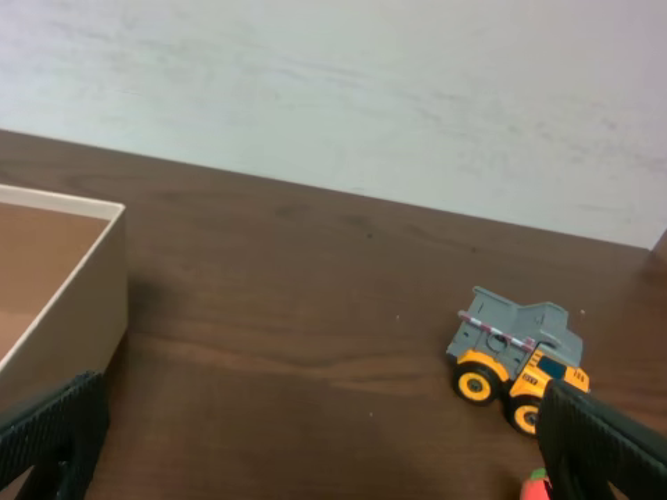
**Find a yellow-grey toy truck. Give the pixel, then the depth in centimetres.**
(520, 357), 31.5 centimetres

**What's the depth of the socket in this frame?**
I can't tell, because I don't see any socket.

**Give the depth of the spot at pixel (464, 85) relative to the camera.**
The depth of the spot at pixel (464, 85) is 54.8 centimetres.

